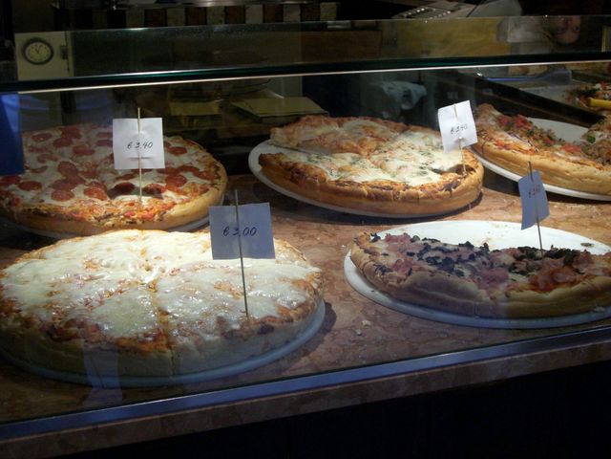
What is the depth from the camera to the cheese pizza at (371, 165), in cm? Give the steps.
Edge pixels: (258, 154), (481, 192)
Actual size across the view ≈ 38.0 cm
Apparent size = sqrt((481 - 258)^2 + (192 - 154)^2) = 226 px
Focal length ≈ 970 px
Distance from the camera = focal length * actual size / apparent size = 970 * 38.0 / 226 = 163.1 cm
